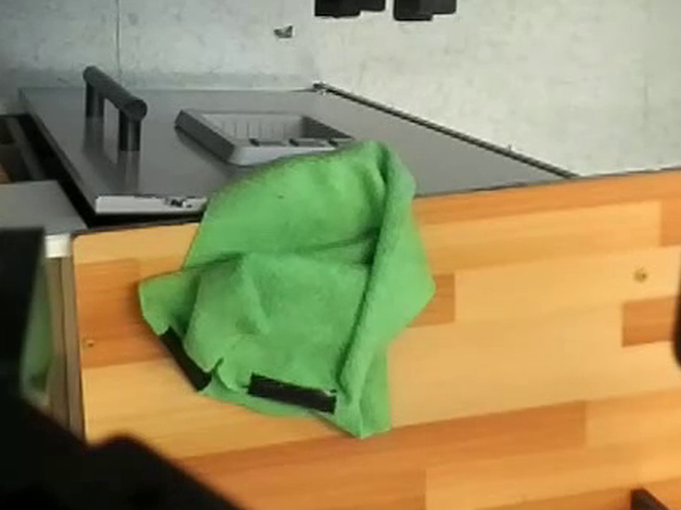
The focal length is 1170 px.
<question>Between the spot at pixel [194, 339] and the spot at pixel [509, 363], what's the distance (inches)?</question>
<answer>8.1 in</answer>
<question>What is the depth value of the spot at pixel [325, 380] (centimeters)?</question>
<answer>67.2 cm</answer>
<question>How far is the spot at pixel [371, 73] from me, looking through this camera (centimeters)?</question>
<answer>126.7 cm</answer>
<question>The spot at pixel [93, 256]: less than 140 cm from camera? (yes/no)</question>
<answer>yes</answer>
